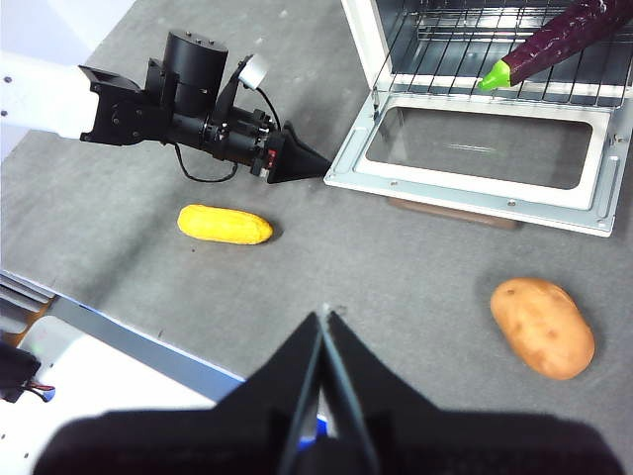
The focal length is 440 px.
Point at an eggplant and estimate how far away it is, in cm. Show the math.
Position in the image: (564, 39)
Edge pixels: (545, 24), (564, 59)
Apparent size = √((564 − 545)² + (59 − 24)²) = 40 px
Physical size ≈ 3.9 cm
Depth = focal length × physical size / apparent size = 440 × 3.9 / 40 = 42.9 cm
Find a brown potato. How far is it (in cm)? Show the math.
Position in the image: (543, 326)
Edge pixels: (510, 347), (575, 306)
Apparent size = √((575 − 510)² + (347 − 306)²) = 77 px
Physical size ≈ 6.1 cm
Depth = focal length × physical size / apparent size = 440 × 6.1 / 77 = 34.9 cm
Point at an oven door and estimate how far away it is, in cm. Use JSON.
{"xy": [484, 159], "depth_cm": 51.7}
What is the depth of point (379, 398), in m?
0.083
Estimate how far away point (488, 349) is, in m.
0.415
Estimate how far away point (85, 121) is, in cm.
39.9
